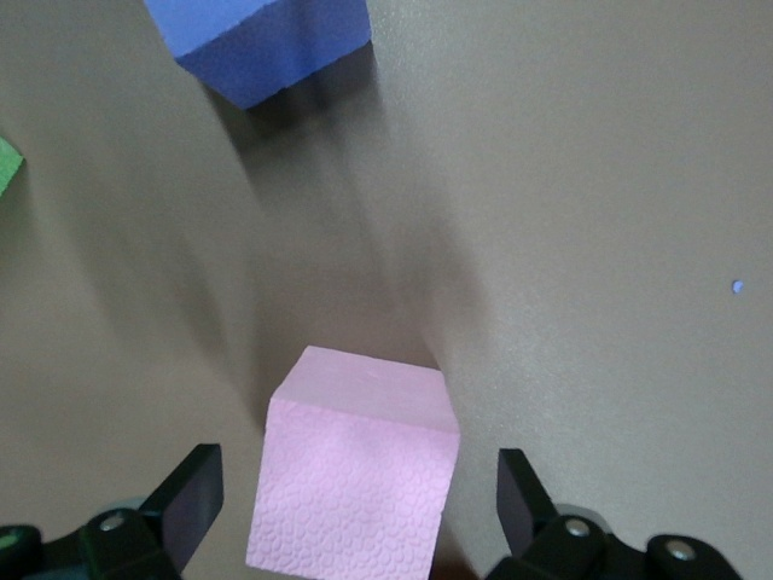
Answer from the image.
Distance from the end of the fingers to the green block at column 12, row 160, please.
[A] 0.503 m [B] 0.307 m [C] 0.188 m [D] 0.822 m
C
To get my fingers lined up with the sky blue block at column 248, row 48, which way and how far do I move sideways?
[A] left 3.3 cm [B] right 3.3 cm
A
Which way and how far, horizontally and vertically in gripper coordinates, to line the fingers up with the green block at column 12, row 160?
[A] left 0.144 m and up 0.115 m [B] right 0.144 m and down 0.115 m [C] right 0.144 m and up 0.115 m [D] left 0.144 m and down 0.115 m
A
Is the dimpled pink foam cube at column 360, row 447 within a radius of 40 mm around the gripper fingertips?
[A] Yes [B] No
A
